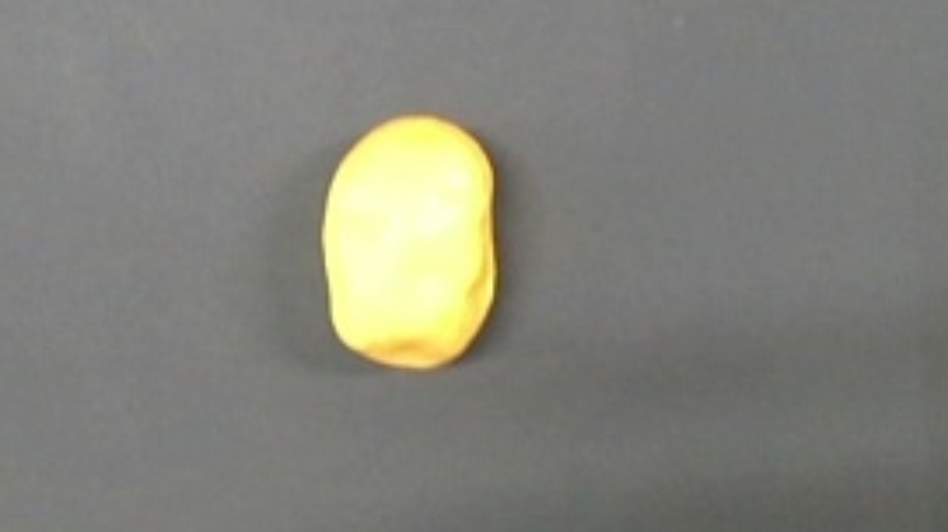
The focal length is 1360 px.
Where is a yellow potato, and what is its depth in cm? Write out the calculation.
Pixel: (407, 250)
Edges: (409, 117), (409, 365)
Size in pixels = 365 − 117 = 248 px
True size ≈ 9.2 cm
Distance = focal length × true size ÷ size in pixels = 1360 × 9.2 ÷ 248 = 50.5 cm
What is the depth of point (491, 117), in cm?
52.9
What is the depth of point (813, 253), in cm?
53.4
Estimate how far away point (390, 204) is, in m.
0.49
